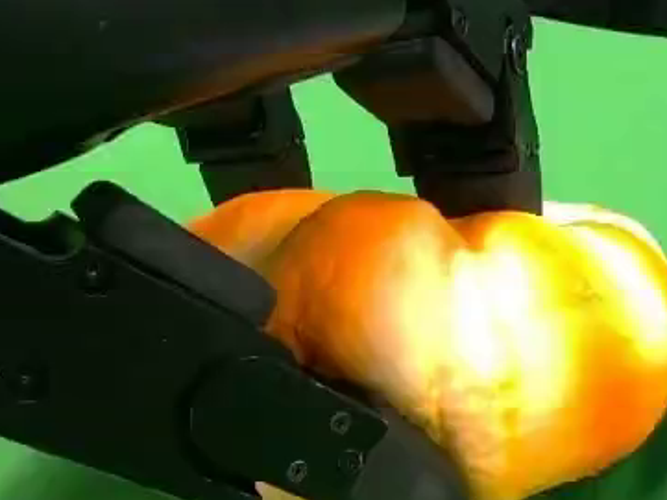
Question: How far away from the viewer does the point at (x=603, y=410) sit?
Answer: 12.1 cm

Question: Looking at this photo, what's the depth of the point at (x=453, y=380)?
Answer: 11.6 cm

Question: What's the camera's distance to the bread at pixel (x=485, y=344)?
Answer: 11.8 cm

